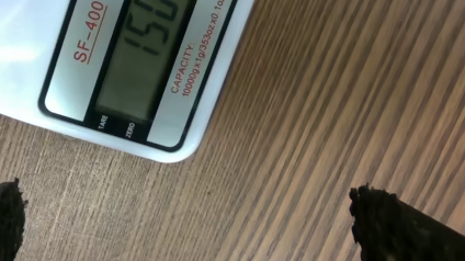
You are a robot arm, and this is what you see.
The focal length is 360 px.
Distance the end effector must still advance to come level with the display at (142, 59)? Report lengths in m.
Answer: The display at (142, 59) is 0.050 m ahead.
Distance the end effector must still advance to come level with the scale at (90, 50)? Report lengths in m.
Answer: The scale at (90, 50) is 0.048 m ahead.
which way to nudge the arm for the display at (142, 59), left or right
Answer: From what I can see, left.
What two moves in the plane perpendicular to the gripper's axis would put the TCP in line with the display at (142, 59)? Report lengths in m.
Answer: Shift 0.020 m to the left and 0.021 m up.
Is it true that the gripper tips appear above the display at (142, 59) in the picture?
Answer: No.
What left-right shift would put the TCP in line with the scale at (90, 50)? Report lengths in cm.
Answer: 3.7 cm to the left, roughly.
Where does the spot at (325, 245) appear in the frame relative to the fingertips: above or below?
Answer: In the frame, the spot at (325, 245) is below the fingertips.
